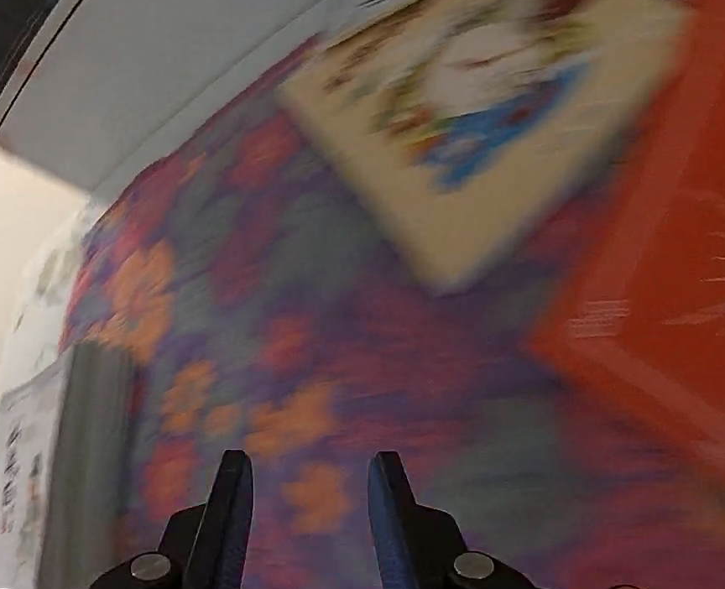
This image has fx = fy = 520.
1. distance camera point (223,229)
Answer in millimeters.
335 millimetres.
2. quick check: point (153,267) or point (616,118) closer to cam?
Point (616,118).
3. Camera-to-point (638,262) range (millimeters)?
154 millimetres.
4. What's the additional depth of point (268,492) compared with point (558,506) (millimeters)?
75 millimetres.
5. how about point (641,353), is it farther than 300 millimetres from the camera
No.
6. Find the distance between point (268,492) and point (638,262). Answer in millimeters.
181 millimetres.
